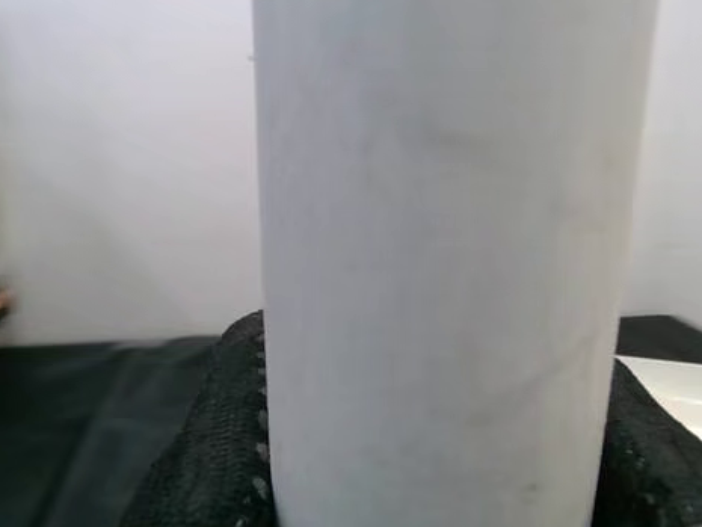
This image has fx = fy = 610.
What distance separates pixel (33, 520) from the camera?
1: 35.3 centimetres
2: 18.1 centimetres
1
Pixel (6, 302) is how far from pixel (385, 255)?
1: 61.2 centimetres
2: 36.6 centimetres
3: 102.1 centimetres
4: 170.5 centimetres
1
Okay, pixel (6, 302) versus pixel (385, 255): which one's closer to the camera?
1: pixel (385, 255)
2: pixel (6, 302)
1
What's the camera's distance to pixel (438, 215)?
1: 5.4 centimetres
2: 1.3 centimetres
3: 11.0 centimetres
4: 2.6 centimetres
1
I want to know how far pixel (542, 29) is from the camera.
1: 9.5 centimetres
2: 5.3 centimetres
2
